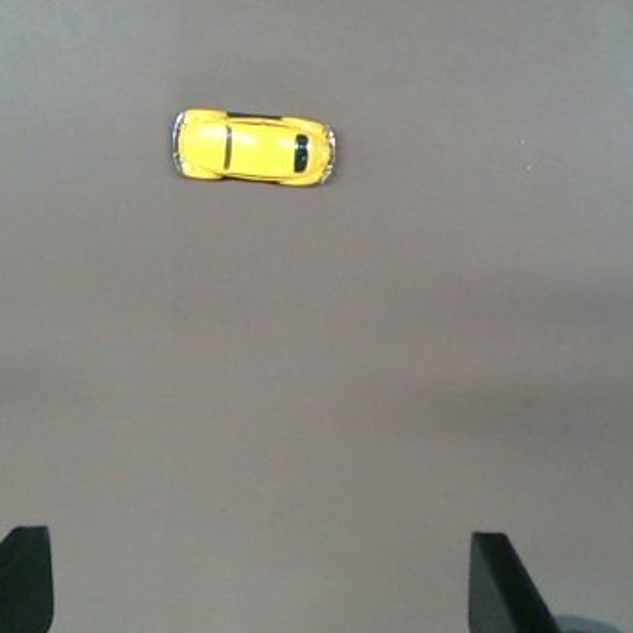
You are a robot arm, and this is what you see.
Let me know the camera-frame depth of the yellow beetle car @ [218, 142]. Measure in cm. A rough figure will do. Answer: 48 centimeters
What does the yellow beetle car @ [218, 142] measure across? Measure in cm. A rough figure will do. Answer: 4 centimeters
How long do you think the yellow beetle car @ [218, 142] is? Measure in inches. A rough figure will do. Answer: 4 inches
